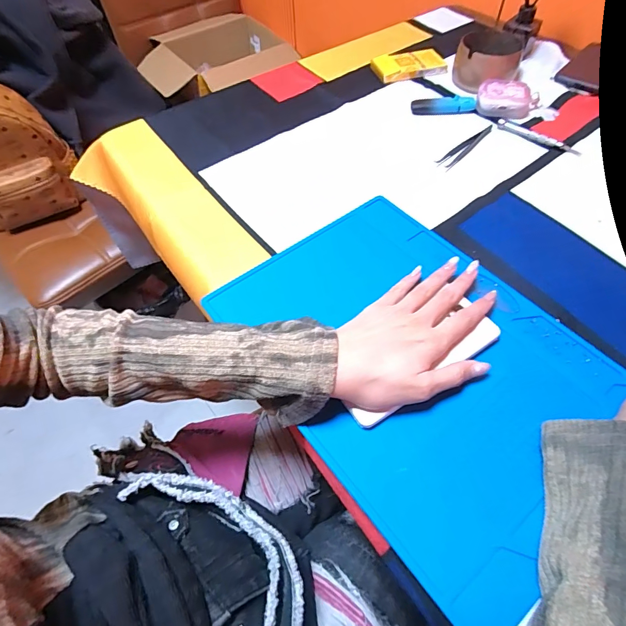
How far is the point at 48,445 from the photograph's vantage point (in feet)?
3.697

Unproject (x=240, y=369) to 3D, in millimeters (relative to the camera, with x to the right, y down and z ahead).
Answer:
(-50, 39, 276)

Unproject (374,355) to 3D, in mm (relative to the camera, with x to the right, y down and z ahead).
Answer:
(44, 31, 286)

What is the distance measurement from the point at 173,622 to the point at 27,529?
12.9 centimetres

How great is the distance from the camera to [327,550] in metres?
0.409

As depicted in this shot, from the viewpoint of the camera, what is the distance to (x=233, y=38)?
1182mm

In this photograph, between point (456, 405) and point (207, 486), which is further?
point (207, 486)

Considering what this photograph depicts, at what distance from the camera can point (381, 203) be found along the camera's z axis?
0.428 m

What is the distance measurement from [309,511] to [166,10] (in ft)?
4.516

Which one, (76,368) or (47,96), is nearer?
(76,368)

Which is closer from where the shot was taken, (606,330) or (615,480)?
(615,480)

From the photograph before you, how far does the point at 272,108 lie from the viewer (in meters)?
0.559

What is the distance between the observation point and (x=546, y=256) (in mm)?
395

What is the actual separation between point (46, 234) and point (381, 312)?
875mm

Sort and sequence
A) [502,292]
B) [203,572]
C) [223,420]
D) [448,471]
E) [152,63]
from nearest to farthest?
[448,471]
[203,572]
[502,292]
[223,420]
[152,63]

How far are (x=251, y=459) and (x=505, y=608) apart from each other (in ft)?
0.916

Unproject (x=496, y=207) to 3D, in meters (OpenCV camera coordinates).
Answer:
(0.196, -0.112, 0.426)

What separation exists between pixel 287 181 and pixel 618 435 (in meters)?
0.640

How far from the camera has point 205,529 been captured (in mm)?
351

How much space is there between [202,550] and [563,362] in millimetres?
336

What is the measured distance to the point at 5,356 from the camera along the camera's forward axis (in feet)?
0.876

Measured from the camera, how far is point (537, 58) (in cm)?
61.2

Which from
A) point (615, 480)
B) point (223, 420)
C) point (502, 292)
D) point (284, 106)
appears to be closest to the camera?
point (615, 480)
